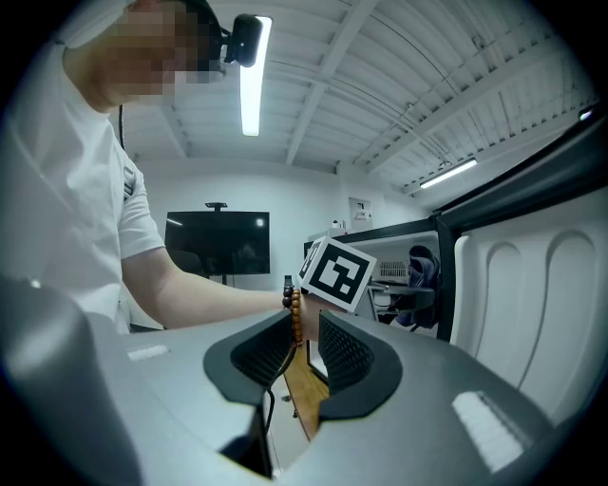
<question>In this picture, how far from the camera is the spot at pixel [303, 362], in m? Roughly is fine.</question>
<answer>About 0.47 metres from the camera.</answer>
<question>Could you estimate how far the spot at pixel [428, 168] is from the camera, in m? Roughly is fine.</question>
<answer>About 2.37 metres.</answer>
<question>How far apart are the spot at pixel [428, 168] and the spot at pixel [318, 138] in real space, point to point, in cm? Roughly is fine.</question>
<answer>The distance is about 251 centimetres.</answer>
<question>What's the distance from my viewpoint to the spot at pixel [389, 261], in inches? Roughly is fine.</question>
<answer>Roughly 17 inches.</answer>
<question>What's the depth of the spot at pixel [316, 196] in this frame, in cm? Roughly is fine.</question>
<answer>233 centimetres or so.</answer>
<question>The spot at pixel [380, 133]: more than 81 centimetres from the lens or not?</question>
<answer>Yes</answer>
